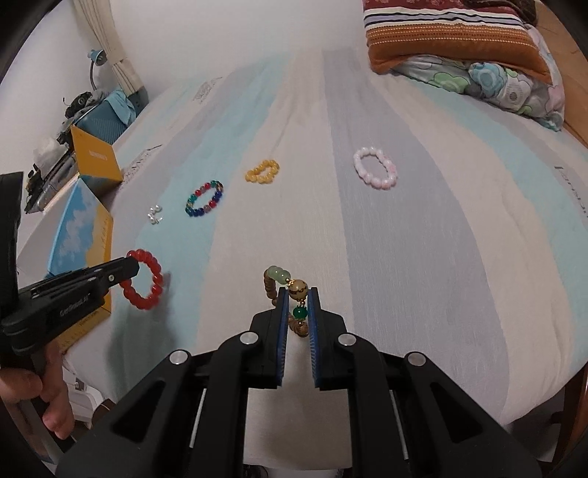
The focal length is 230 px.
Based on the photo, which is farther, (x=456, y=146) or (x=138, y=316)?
(x=456, y=146)

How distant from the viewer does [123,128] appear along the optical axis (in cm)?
83.6

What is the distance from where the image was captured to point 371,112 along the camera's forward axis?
0.398 metres

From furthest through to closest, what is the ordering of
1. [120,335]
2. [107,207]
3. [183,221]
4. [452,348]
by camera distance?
[107,207] > [183,221] > [120,335] > [452,348]

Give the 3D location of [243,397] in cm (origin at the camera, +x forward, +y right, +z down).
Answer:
(5.3, -1.7, 4.6)

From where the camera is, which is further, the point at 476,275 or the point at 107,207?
the point at 107,207

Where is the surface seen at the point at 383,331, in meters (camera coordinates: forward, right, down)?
(0.163, 0.067, 0.074)

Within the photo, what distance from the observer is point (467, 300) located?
15.8 cm

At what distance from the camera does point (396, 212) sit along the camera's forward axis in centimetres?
22.9

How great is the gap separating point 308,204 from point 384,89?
50.3 cm

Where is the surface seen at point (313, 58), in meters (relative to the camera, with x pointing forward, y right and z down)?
(0.753, 0.056, -0.789)

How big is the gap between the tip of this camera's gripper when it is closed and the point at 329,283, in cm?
7.2

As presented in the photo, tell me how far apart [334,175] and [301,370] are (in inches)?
8.86

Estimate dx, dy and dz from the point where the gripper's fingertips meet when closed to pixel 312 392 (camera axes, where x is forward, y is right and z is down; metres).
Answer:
(0.015, 0.008, 0.081)

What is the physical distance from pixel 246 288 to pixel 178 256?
0.108m

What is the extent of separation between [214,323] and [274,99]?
0.577 m

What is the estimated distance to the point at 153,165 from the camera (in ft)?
1.444

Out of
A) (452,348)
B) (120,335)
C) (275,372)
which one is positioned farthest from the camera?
(120,335)

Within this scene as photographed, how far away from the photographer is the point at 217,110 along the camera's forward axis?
0.581 metres

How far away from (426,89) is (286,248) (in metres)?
0.676

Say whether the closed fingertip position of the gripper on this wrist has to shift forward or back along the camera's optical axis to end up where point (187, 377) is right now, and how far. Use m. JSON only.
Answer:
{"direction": "back", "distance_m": 0.074}

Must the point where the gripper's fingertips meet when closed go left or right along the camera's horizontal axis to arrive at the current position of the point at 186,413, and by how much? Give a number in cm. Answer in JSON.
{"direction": "left", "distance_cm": 3.6}

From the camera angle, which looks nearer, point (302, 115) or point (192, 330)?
point (192, 330)

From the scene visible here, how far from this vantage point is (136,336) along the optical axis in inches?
7.58

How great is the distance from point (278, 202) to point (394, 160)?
0.171m

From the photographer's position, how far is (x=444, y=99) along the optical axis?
0.440m

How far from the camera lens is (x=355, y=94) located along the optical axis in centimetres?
48.6
